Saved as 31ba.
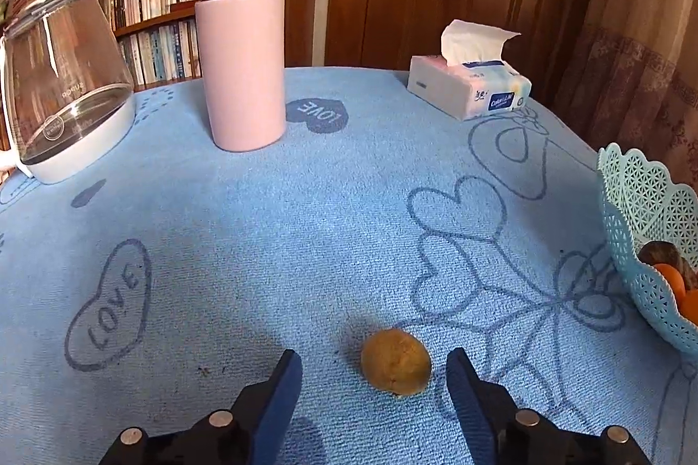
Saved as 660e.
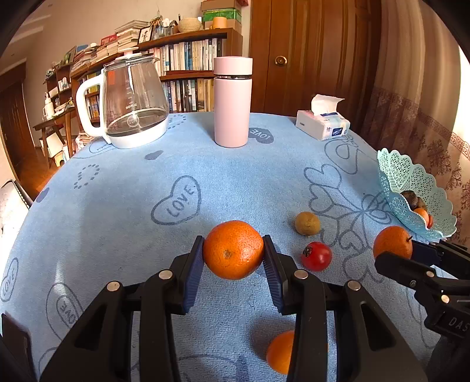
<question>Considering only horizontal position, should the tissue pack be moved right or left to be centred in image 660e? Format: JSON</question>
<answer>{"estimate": "left"}</answer>
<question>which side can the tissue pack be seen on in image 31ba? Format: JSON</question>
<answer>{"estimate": "right"}</answer>
